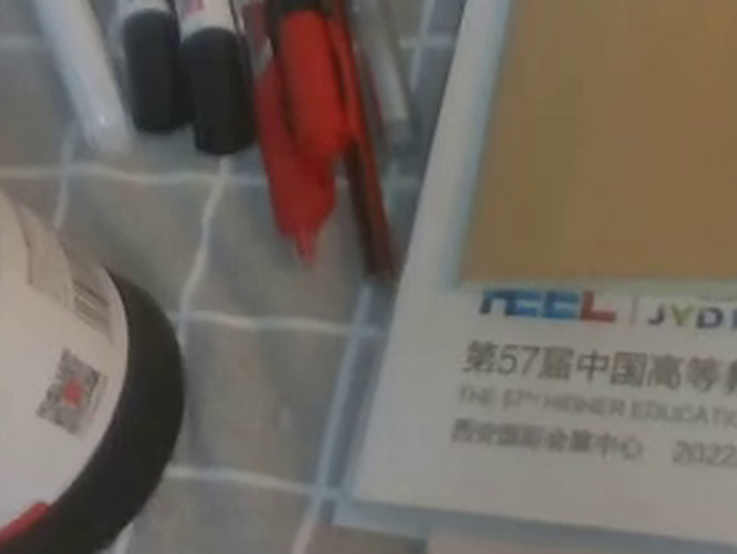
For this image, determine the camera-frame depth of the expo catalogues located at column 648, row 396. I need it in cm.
32.2 cm
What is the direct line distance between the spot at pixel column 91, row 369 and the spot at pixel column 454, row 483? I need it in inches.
3.3 in
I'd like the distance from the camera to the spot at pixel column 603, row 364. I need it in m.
0.328 m
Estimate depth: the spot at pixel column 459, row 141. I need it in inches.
14.3 in
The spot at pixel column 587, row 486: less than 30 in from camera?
yes
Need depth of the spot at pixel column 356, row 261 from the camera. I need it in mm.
379 mm
